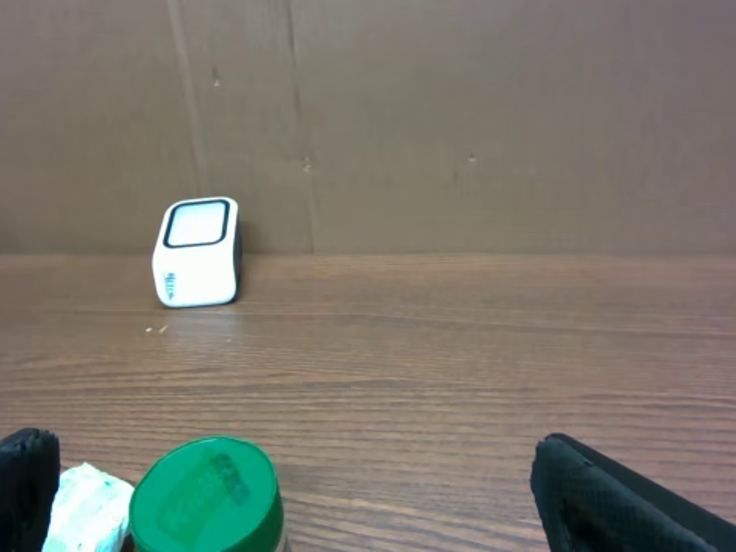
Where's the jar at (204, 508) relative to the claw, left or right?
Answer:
Confirmed: left.
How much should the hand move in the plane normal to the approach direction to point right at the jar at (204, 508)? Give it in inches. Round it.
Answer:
The gripper should go 2in left and 4in down.
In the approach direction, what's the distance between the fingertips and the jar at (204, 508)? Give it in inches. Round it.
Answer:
3in forward.
